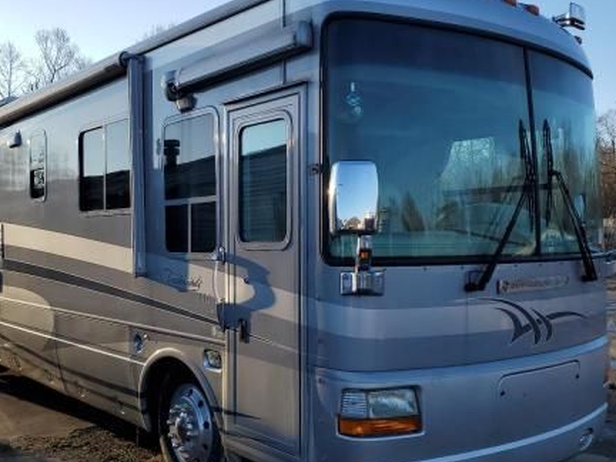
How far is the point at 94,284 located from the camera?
6.02 m

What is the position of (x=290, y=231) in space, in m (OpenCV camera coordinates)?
(-0.09, 0.00, 3.99)

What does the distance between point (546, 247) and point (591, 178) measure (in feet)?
2.60

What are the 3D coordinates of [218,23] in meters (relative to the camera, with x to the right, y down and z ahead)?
(-0.54, -1.26, 4.68)

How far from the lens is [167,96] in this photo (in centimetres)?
504

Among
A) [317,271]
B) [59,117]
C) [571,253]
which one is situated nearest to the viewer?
[317,271]

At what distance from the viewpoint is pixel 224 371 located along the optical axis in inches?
177

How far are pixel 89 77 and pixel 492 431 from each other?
4.01m

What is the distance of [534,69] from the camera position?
176 inches

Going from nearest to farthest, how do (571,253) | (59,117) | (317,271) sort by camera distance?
(317,271) → (571,253) → (59,117)

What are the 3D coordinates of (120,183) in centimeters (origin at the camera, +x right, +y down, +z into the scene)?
(-139, -35, 564)

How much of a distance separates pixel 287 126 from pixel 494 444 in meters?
1.98

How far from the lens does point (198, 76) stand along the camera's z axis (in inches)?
185

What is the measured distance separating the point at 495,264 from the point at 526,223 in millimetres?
414

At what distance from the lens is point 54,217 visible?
662 centimetres

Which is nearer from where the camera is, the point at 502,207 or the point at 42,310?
the point at 502,207

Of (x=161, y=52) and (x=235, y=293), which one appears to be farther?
(x=161, y=52)

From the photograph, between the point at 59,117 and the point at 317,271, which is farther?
the point at 59,117

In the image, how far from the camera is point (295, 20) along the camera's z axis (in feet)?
13.2

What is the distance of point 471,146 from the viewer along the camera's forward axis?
13.6 feet

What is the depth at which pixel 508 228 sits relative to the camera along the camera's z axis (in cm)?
419

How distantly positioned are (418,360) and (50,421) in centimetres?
474

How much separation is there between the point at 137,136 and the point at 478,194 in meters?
2.45
